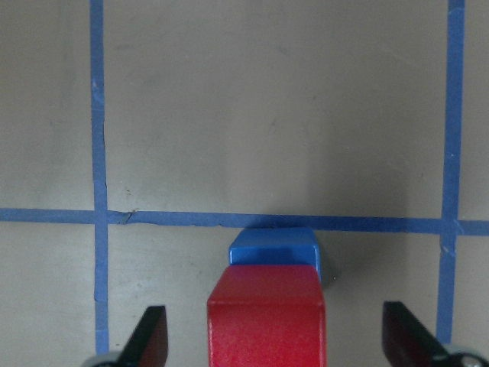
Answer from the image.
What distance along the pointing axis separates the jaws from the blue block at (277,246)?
3.7cm.
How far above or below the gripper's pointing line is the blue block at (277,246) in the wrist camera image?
1.9cm up.
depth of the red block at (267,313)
15.1cm.
